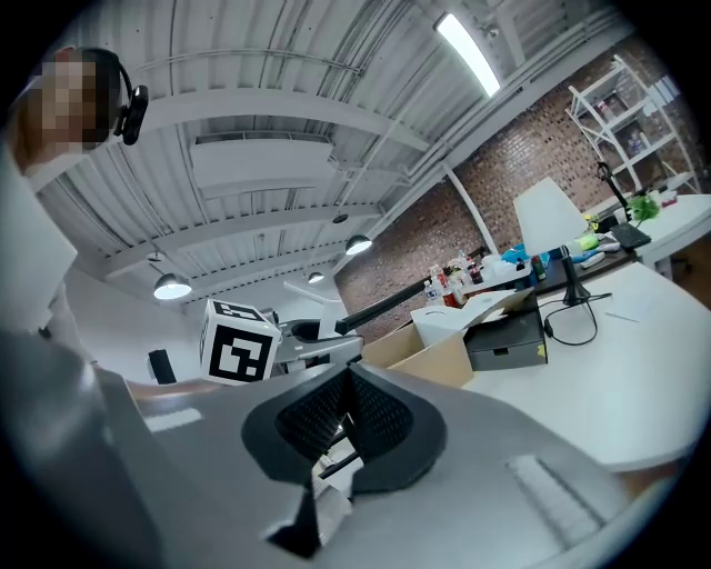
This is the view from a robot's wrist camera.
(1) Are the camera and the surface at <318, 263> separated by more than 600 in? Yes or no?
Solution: No
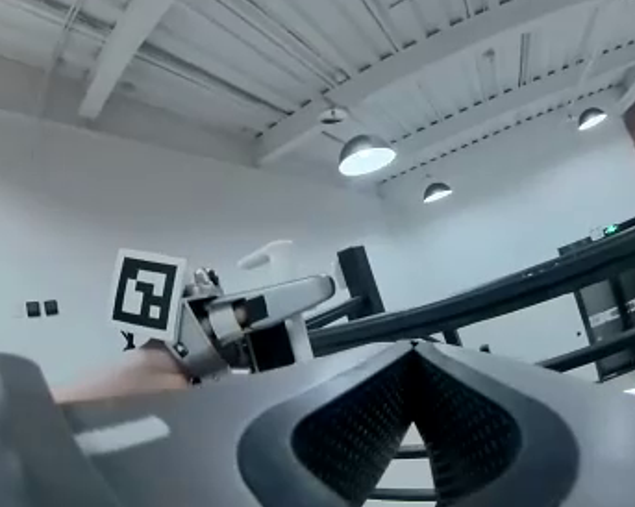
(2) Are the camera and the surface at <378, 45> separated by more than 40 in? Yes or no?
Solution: Yes
